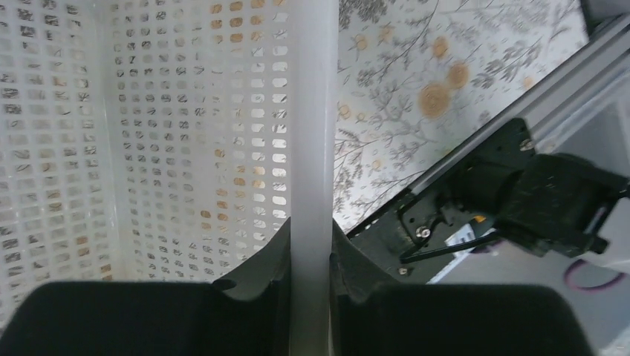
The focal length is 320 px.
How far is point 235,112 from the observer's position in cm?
20.4

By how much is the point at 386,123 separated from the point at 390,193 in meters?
0.078

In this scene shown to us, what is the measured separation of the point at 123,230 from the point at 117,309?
264 mm

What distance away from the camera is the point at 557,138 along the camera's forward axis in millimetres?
418

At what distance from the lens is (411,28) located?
0.328 m

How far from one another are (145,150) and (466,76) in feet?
1.104

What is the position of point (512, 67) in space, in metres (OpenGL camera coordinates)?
(0.233, 0.137, -0.377)

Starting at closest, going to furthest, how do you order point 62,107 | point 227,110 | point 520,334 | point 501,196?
point 520,334, point 227,110, point 62,107, point 501,196

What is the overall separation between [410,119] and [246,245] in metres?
0.230

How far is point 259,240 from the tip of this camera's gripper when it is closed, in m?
0.074

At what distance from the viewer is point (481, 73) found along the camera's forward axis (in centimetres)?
36.5

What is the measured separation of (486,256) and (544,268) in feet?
0.390

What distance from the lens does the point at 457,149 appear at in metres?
0.377

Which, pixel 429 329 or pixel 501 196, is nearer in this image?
pixel 429 329

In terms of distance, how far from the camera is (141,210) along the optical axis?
0.248 m

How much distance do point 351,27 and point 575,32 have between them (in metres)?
0.305

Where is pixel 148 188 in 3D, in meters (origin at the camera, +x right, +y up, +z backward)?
(-0.128, -0.005, -0.242)

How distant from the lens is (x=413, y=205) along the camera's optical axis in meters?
0.364

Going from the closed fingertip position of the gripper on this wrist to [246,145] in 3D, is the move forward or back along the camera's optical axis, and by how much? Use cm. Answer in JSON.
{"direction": "forward", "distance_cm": 5.6}

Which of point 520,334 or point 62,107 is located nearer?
point 520,334

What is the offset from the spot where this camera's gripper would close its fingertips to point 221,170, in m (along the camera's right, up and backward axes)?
(-0.062, 0.026, -0.065)

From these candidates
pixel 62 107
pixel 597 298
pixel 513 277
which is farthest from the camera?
pixel 597 298

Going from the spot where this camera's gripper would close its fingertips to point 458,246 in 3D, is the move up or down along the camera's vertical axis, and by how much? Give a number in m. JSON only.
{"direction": "down", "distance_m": 0.061}

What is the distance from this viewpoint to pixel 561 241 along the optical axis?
0.248 metres

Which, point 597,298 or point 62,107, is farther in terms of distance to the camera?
point 597,298

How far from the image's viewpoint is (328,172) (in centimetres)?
9.9

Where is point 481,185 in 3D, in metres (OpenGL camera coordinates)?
(0.177, -0.005, -0.340)
